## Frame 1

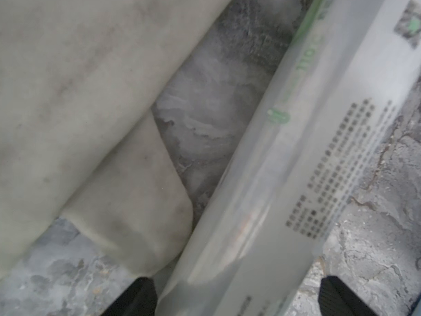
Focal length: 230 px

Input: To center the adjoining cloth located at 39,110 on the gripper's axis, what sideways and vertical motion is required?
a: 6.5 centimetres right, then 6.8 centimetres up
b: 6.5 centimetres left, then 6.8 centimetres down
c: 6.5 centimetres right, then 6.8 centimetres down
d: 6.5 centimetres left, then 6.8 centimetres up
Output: d: 6.5 centimetres left, then 6.8 centimetres up
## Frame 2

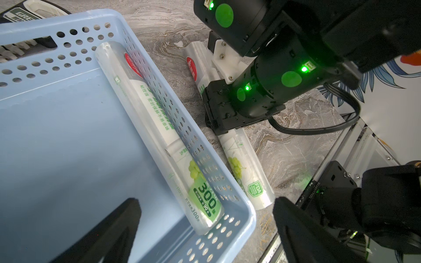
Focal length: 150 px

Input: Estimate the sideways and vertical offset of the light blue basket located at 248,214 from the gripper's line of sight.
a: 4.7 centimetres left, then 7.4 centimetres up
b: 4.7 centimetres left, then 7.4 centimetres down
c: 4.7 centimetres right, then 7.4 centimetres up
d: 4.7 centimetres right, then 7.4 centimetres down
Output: d: 4.7 centimetres right, then 7.4 centimetres down
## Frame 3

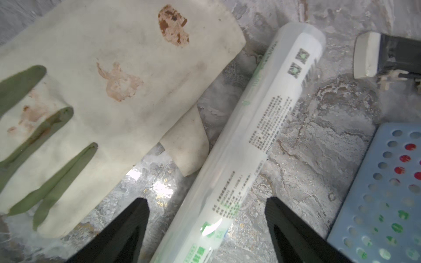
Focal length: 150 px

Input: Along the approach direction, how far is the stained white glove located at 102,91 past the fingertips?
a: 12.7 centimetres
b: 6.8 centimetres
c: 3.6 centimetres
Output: b: 6.8 centimetres
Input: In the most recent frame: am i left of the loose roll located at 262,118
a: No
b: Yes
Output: b: Yes
